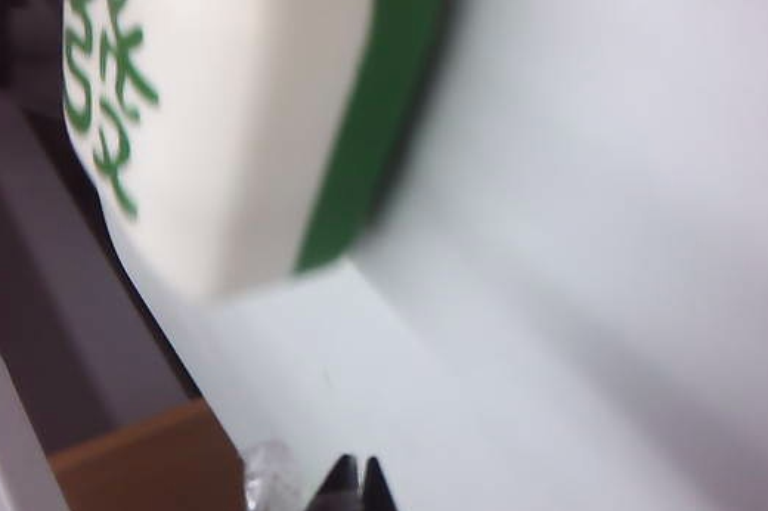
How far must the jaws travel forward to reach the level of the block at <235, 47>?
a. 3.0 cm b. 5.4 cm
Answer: b
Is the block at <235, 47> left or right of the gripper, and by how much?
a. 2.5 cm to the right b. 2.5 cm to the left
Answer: b
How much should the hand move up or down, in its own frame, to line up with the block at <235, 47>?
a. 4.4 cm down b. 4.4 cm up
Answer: b
